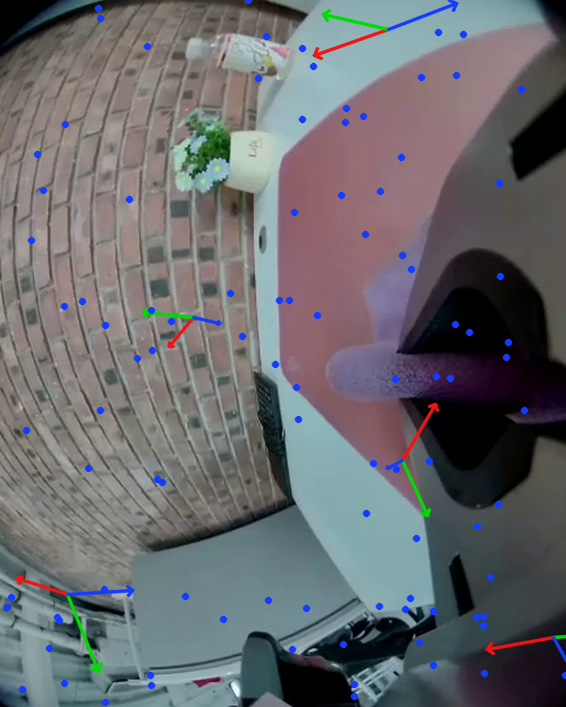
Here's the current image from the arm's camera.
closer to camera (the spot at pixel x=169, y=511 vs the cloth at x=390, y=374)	cloth at x=390, y=374
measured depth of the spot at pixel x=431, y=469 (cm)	5
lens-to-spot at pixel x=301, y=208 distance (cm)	24
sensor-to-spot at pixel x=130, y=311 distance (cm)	40
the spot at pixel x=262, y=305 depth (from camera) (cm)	47
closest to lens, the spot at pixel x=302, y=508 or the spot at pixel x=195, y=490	spot at pixel x=302, y=508
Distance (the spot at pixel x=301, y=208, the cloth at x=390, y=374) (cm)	26
